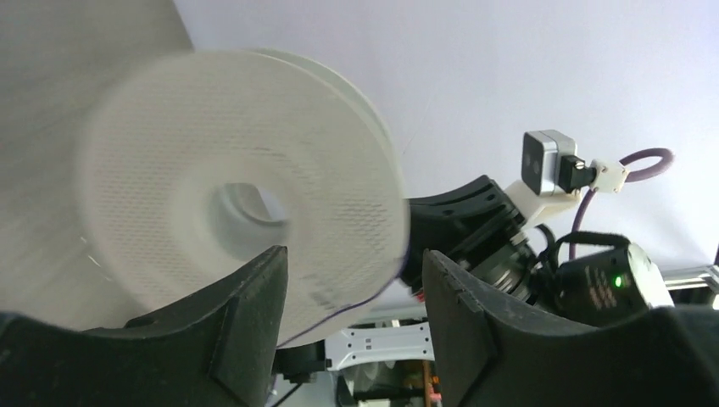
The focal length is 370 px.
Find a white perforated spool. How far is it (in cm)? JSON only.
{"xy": [223, 118], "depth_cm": 20.2}
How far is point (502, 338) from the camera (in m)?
0.06
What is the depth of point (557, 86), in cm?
65.3
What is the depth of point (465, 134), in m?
0.71
